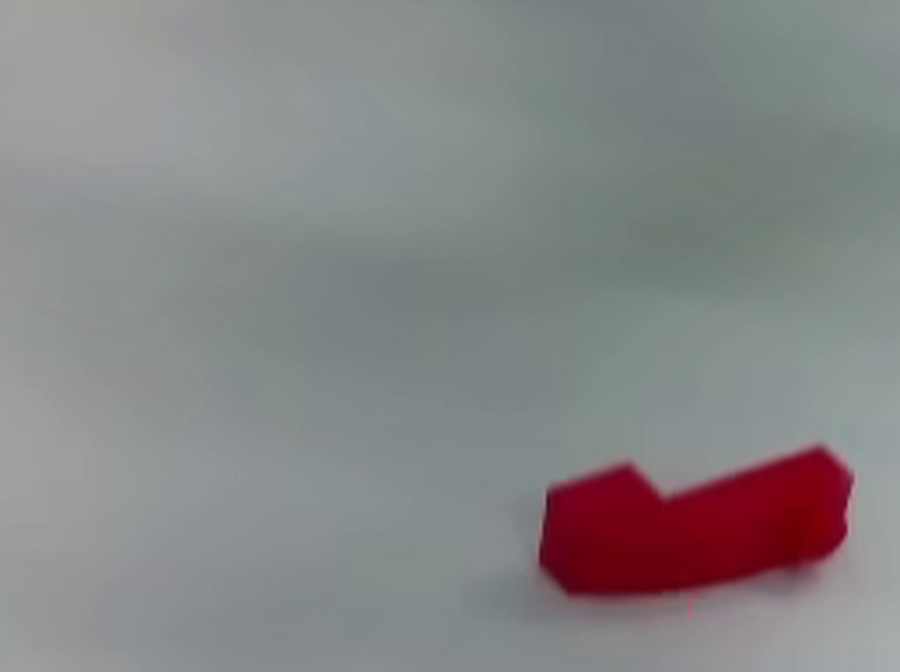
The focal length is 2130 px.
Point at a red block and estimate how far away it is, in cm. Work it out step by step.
Pixel: (618, 540)
Opposite edges: (545, 539), (845, 512)
Span in the image = √((845 − 545)² + (539 − 512)²) = 301 px
Actual span ≈ 4.8 cm
Depth = focal length × actual span ÷ span in the image = 2130 × 4.8 ÷ 301 = 34.0 cm
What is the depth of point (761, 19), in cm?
49.6
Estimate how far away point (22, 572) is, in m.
0.321
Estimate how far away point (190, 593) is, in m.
0.320
